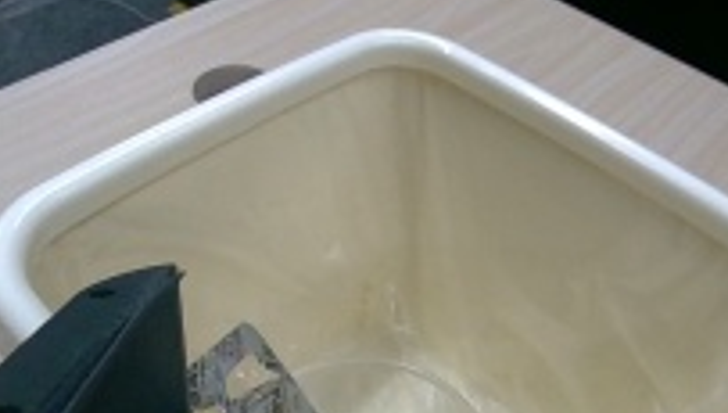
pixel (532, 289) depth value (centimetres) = 26.9
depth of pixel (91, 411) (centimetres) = 7.3
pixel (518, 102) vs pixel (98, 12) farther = pixel (98, 12)
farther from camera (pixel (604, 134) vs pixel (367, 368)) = pixel (367, 368)
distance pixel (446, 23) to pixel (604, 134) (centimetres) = 34.0
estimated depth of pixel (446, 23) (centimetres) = 54.7
